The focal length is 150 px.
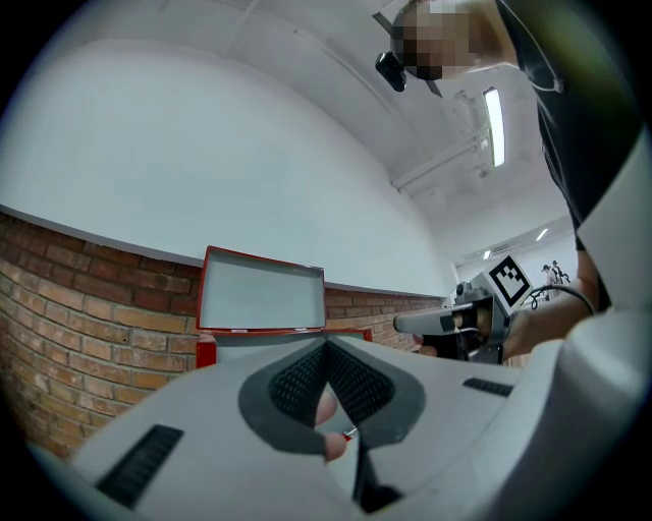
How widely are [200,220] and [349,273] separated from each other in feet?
1.902

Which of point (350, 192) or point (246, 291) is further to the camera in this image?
point (350, 192)

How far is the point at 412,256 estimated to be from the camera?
1386 mm

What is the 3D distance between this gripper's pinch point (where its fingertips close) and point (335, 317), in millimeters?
650

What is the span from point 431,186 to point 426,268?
1510mm

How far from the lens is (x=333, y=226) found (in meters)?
0.695

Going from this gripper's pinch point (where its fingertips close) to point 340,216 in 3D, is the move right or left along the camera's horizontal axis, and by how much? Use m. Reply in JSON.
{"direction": "right", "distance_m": 0.064}

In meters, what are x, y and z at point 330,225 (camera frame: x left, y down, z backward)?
(-0.018, -0.160, -0.682)

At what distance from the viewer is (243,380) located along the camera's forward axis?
0.053 metres

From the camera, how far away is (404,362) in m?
0.065

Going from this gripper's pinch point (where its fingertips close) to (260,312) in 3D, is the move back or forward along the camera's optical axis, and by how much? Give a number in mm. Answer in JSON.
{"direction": "forward", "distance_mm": 267}

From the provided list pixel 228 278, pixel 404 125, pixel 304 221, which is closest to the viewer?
pixel 228 278

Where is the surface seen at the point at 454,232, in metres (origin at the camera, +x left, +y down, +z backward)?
(-2.620, -0.580, -2.585)

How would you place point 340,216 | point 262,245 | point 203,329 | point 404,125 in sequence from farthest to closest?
point 404,125 → point 340,216 → point 262,245 → point 203,329

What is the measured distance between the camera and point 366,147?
1.579 meters

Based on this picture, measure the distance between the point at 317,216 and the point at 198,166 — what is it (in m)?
0.474

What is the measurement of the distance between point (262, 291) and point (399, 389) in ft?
1.340

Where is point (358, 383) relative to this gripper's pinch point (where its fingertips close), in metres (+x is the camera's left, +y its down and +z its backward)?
(-0.010, 0.015, 0.039)

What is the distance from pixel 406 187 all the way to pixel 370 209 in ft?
4.007

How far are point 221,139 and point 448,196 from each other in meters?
3.529

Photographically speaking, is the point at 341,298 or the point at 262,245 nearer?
the point at 262,245

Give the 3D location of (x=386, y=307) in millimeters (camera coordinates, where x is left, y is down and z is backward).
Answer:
(-437, 343, -1051)

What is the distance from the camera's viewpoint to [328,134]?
1011 mm

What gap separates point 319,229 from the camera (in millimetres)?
622

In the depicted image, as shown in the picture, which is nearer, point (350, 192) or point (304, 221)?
point (304, 221)

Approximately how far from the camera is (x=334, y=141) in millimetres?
1034

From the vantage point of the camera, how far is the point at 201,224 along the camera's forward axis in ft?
1.097
